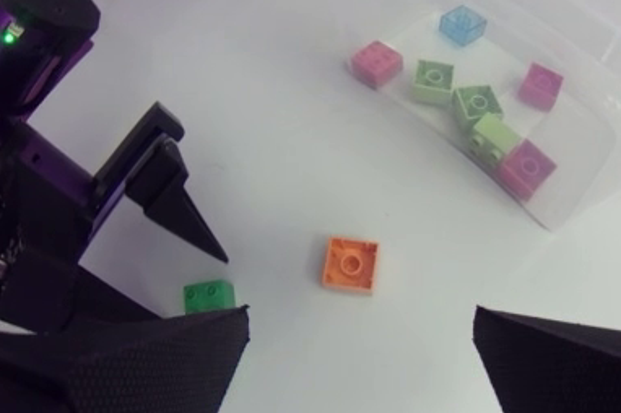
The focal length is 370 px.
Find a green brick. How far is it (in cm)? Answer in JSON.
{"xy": [208, 296], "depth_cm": 22.6}
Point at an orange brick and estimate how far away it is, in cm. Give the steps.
Pixel: (350, 270)
Opposite edges: (346, 290), (353, 239)
Size in pixels = sqrt((353 - 346)**2 + (290 - 239)**2) = 51 px
Real size ~ 3.4 cm
Depth = focal length * real size / size in pixels = 370 * 3.4 / 51 = 24.7 cm
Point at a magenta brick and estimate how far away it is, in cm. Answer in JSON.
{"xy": [527, 168], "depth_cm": 22.1}
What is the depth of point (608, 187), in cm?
16.5
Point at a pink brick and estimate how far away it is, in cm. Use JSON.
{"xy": [377, 60], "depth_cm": 26.3}
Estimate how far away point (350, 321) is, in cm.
23.7
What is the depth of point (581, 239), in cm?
24.8
